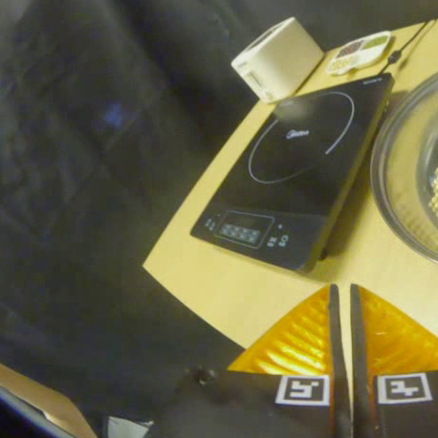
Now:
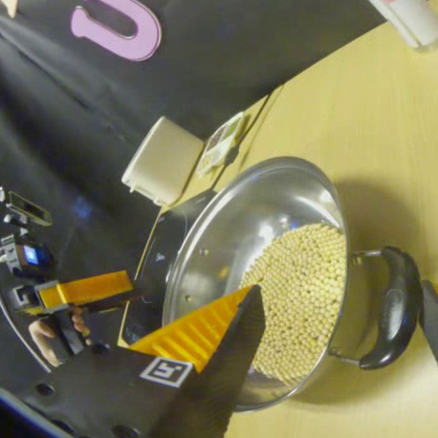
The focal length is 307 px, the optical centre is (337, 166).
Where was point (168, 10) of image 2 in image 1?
out of view
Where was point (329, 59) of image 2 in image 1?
out of view
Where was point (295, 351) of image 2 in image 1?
out of view
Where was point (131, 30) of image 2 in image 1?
out of view
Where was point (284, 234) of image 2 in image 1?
out of view
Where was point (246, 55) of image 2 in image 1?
out of view
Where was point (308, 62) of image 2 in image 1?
out of view
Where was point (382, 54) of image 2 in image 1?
out of view
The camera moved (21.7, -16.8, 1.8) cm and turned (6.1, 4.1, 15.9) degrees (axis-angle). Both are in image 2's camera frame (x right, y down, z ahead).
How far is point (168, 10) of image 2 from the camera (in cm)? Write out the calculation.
In image 1: out of view, so can't triangulate
Depth ≈ 51.9 cm
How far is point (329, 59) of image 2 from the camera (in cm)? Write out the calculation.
In image 1: out of view, so can't triangulate
Depth ≈ 58.7 cm
